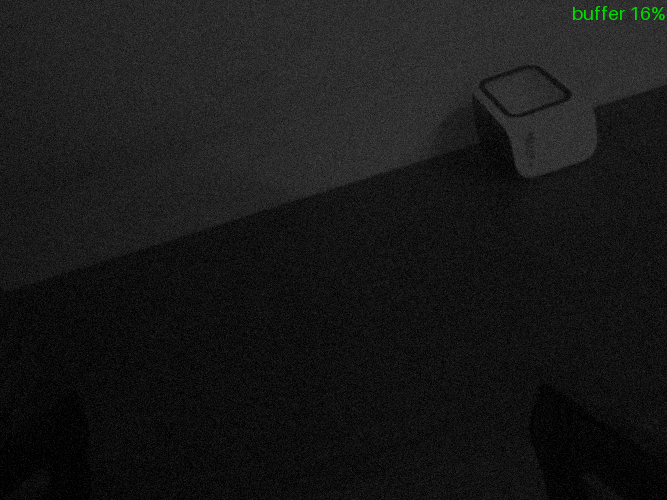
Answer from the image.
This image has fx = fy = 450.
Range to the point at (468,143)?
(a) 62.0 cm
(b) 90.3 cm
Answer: (a) 62.0 cm
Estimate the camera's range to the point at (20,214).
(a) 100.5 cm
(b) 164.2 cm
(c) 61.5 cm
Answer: (c) 61.5 cm
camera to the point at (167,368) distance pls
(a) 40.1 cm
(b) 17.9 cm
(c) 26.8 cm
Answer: (a) 40.1 cm
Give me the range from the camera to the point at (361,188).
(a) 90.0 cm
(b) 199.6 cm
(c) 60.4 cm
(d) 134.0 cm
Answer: (c) 60.4 cm
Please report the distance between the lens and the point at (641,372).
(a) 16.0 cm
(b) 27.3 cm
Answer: (b) 27.3 cm
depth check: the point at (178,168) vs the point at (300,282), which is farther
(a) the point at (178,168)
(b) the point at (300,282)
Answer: (a) the point at (178,168)
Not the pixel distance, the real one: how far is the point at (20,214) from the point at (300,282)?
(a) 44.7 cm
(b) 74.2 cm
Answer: (a) 44.7 cm
